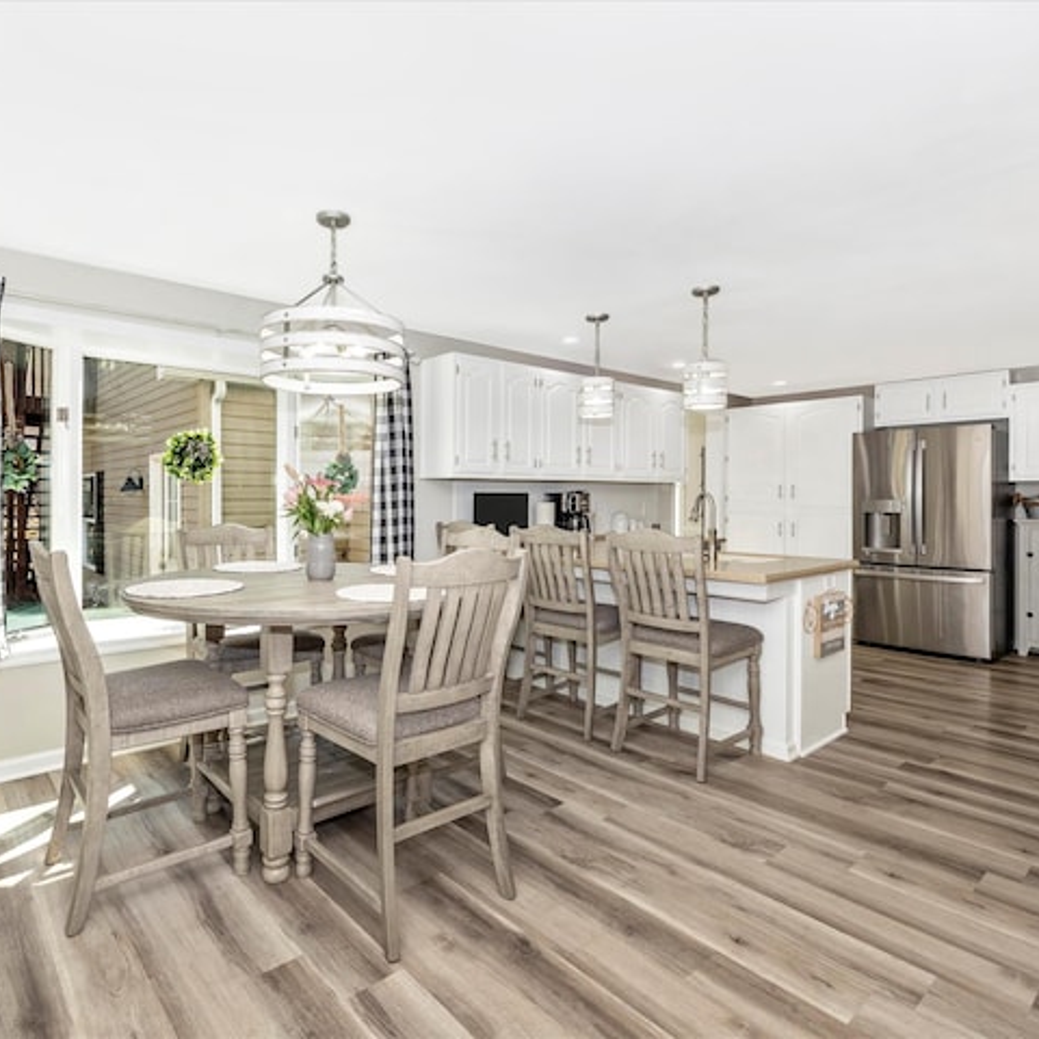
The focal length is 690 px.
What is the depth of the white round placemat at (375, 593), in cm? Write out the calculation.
Endpoints: (335, 593), (426, 593)
Actual size ≈ 30.8 cm
Apparent size = 426 - 335 = 91 px
Depth = focal length · actual size / apparent size = 690 · 30.8 / 91 = 233.5 cm
